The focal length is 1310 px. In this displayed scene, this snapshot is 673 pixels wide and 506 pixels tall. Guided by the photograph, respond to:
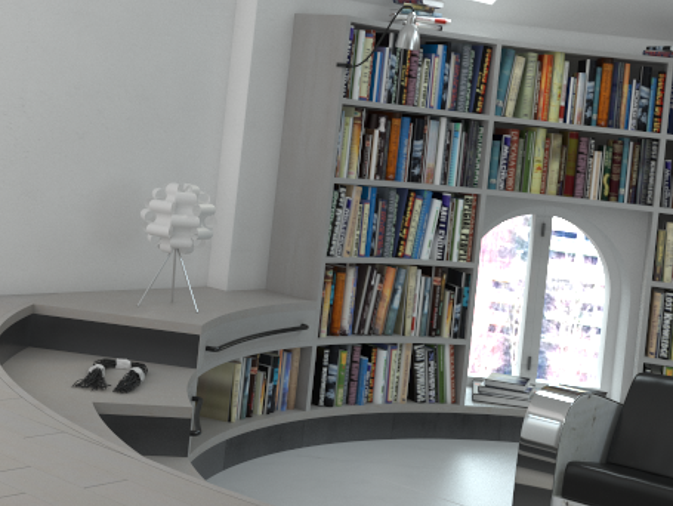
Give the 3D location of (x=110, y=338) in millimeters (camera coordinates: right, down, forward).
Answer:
(-903, 335, 5288)

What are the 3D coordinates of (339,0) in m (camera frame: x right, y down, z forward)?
(0.02, -1.27, 6.55)

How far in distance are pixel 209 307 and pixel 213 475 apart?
707mm

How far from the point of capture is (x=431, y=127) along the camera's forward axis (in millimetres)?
6641

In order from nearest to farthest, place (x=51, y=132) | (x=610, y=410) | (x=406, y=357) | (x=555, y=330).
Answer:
(x=610, y=410), (x=51, y=132), (x=406, y=357), (x=555, y=330)

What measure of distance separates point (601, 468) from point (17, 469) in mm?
2387

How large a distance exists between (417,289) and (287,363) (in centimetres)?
86

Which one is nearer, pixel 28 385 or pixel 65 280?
pixel 28 385

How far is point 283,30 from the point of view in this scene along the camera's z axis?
6.31m

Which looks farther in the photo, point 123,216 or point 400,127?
point 400,127

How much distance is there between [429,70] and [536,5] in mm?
773

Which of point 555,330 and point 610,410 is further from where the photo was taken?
point 555,330

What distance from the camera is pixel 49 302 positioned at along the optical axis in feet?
17.6

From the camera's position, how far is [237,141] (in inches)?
245

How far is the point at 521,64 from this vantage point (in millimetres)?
6750

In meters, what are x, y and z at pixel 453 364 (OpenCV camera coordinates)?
(0.60, 0.56, 6.84)

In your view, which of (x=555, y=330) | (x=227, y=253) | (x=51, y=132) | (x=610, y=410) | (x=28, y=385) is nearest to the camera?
(x=28, y=385)

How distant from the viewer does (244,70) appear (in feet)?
20.3

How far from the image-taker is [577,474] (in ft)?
15.6

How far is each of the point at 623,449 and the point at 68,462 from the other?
259cm

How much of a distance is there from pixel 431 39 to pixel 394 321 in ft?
4.84

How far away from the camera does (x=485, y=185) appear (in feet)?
22.1

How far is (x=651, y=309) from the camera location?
698 cm
